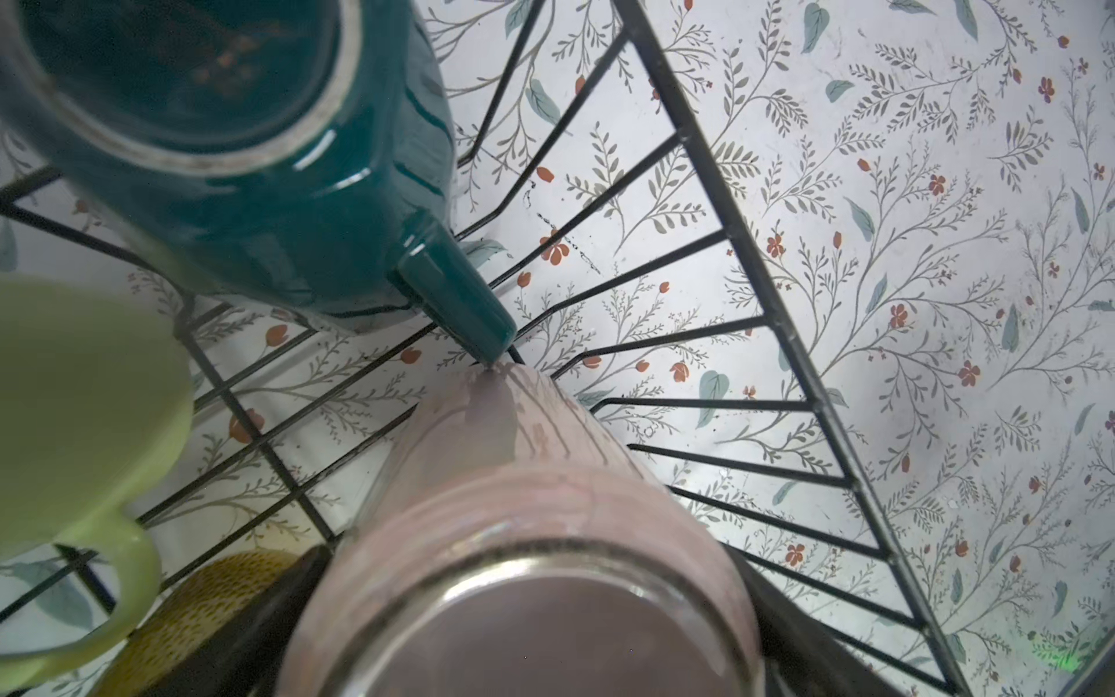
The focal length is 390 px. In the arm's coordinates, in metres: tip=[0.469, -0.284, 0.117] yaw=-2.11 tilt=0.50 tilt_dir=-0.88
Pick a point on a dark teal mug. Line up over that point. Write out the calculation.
Dark teal mug: at (272, 230)
Going straight down, the gripper lands at: (482, 448)
Offset right in the picture ≈ -0.046 m
Offset up in the picture ≈ 0.068 m
Picture right, in the arm's axes = (cos(yaw), sin(yaw)) = (cos(-2.11), sin(-2.11)) = (-0.513, -0.858)
Picture up, in the arm's axes = (-sin(yaw), cos(yaw)) = (0.858, -0.513)
Move = offset right × picture right + offset up × picture up = -0.046 × (-0.513, -0.858) + 0.068 × (0.858, -0.513) = (0.082, 0.005) m
New position = tip + move = (0.469, -0.284) + (0.082, 0.005) = (0.551, -0.279) m
Length of the move = √(0.082² + 0.005²) = 0.082 m
Lined up to begin with (within 0.02 m)? 0.082 ≥ 0.02, so no
